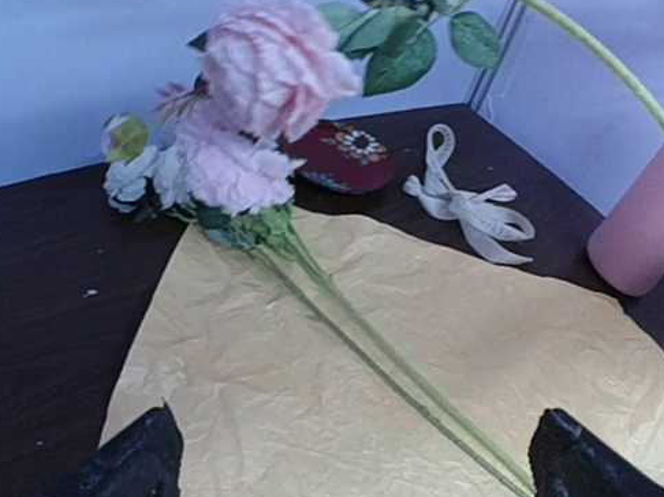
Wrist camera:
How far should the end effector advance along its axis to be level with the paper at (293,430)? Answer: 15.3 cm
I need to line up with the paper at (293,430). How far sideways? Answer: left: 4.7 cm
